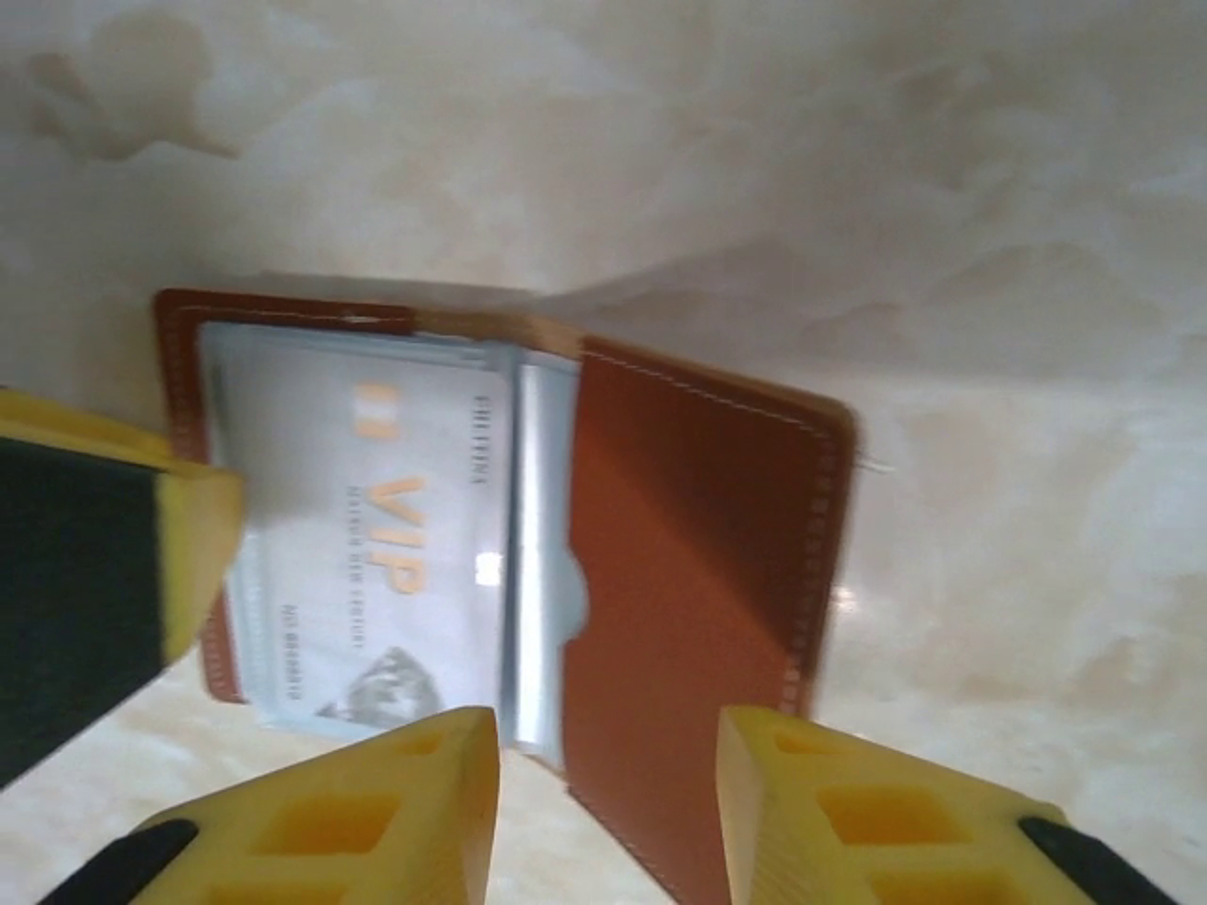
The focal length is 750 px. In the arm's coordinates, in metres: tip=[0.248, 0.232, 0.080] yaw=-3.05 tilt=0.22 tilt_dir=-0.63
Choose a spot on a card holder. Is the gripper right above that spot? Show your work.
Card holder: pixel (698, 566)
Spot straight below the gripper: (652, 555)
Error right in the image: about 0.009 m
Error up in the image: about -0.001 m
Image right, in the arm's axes = (cos(yaw), sin(yaw)) = (cos(-3.05), sin(-3.05)) = (-0.996, -0.091)
Image up, in the arm's axes = (-sin(yaw), cos(yaw)) = (0.091, -0.996)
Move = error right * image right + error up * image up = 0.009 * (-0.996, -0.091) + (-0.001) * (0.091, -0.996) = (-0.009, 0.000) m
Goal = tip + move = (0.248, 0.232) + (-0.009, 0.000) = (0.239, 0.232) m
Length of the move = sqrt((-0.009)^2 + 0.000^2) = 0.009 m
Lined up (within 0.02 m)? 0.009 < 0.02, so yes
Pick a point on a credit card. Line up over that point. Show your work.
Credit card: pixel (378, 547)
Spot straight below the gripper: (652, 555)
Error right in the image: about -0.057 m
Error up in the image: about -0.003 m
Image right, in the arm's axes = (cos(yaw), sin(yaw)) = (cos(-3.05), sin(-3.05)) = (-0.996, -0.091)
Image up, in the arm's axes = (-sin(yaw), cos(yaw)) = (0.091, -0.996)
Move = error right * image right + error up * image up = -0.057 * (-0.996, -0.091) + (-0.003) * (0.091, -0.996) = (0.056, 0.008) m
Goal = tip + move = (0.248, 0.232) + (0.056, 0.008) = (0.304, 0.240) m
Length of the move = sqrt(0.056^2 + 0.008^2) = 0.057 m
Already lined up (within 0.02 m)? 0.057 >= 0.02, so no
